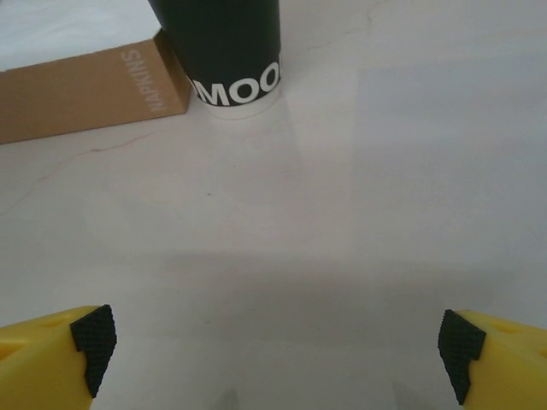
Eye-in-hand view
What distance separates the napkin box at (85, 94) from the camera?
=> Around 23.5 centimeters.
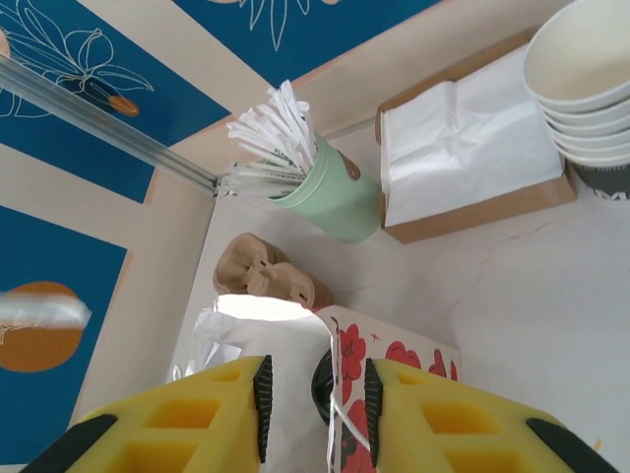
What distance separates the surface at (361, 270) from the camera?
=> Around 55.7 centimeters.
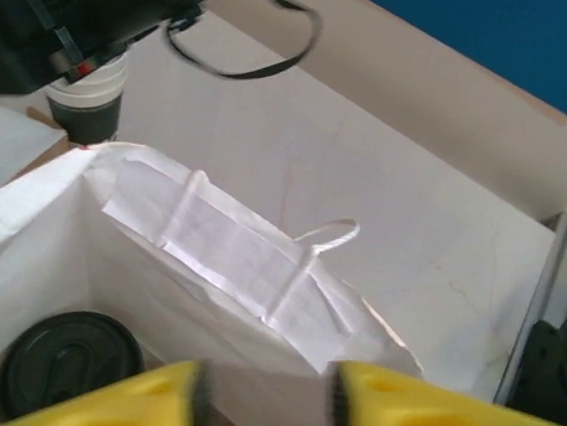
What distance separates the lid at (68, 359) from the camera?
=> Around 30.1 centimeters.
